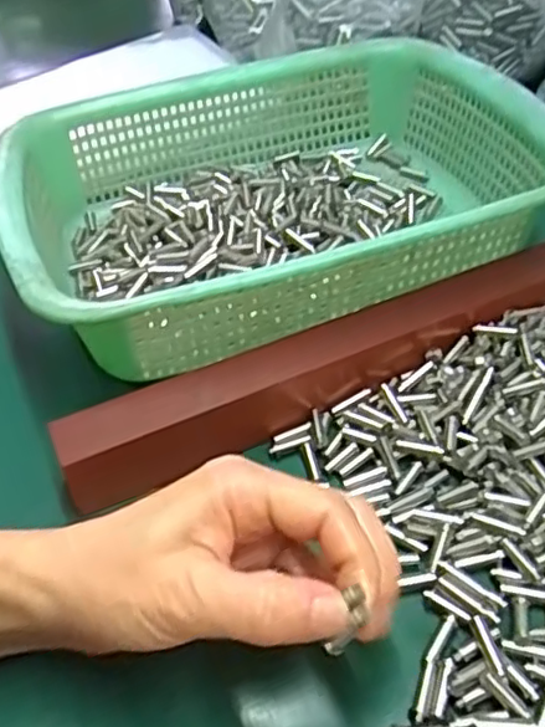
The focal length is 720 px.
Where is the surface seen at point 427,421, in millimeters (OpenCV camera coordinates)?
(74, 28, 345)

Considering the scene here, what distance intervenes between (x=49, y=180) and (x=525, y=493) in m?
0.323

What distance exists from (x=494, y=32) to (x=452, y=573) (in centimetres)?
43.8

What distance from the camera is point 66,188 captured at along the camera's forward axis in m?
0.450

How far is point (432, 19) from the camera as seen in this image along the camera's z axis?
1.855 feet

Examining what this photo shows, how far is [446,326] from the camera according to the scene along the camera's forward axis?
36.4cm

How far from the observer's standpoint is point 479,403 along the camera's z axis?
0.353m

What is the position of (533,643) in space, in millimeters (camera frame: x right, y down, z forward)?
(95, 102, 269)

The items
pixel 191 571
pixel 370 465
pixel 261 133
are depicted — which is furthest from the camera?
pixel 261 133

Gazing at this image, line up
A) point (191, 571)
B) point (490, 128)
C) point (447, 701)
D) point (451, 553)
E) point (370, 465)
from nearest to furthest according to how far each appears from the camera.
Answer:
point (191, 571) → point (447, 701) → point (451, 553) → point (370, 465) → point (490, 128)

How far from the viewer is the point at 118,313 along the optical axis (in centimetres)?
30.2

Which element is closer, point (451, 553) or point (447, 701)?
point (447, 701)

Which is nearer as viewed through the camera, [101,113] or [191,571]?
[191,571]

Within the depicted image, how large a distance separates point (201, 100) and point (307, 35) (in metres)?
0.125

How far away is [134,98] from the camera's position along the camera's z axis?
1.511ft

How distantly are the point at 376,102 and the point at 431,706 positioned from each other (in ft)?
1.298

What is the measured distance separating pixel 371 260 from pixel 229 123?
201 mm

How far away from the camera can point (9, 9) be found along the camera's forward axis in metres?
0.962

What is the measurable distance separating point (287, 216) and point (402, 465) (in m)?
0.168

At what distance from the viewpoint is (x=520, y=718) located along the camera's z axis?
0.812 ft

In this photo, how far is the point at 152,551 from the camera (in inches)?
8.94

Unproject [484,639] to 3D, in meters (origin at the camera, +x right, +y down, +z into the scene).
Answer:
(0.077, 0.100, 0.267)
